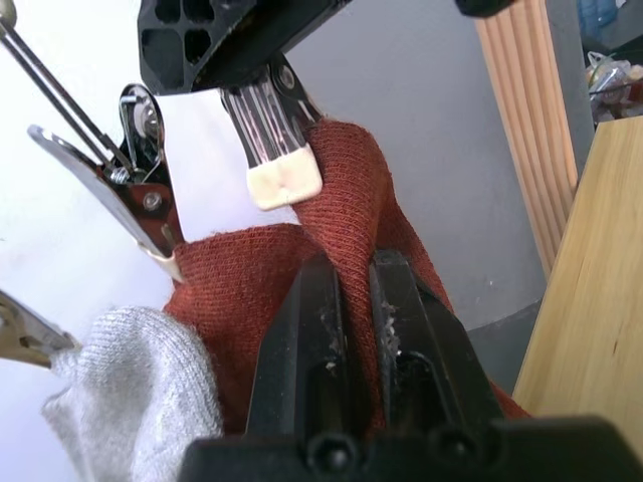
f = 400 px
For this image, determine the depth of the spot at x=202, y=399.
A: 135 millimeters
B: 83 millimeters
B

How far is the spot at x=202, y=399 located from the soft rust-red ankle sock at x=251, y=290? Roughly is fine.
26 millimeters

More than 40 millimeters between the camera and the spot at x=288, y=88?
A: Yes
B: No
A

